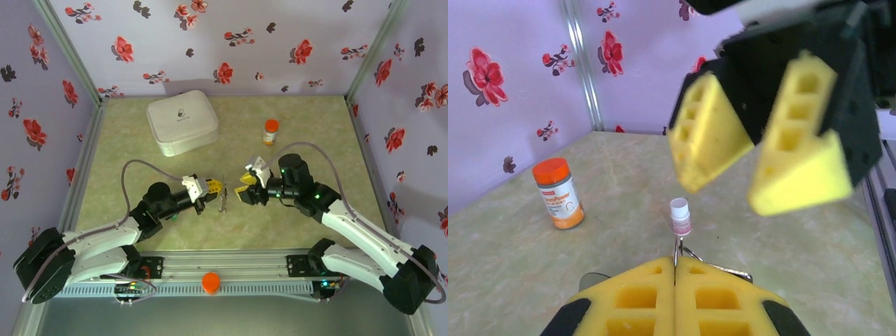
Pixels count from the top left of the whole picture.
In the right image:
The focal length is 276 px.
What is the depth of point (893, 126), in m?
0.579
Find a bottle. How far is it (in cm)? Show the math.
Pixel: (557, 193)
Edge pixels: (547, 159), (572, 228)
Span in pixels = √((572 - 547)² + (228 - 159)²) = 73 px
True span ≈ 11.7 cm
Depth = focal length · true span / span in pixels = 276 · 11.7 / 73 = 44.2 cm
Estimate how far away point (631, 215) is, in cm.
46.7
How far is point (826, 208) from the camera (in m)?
0.424
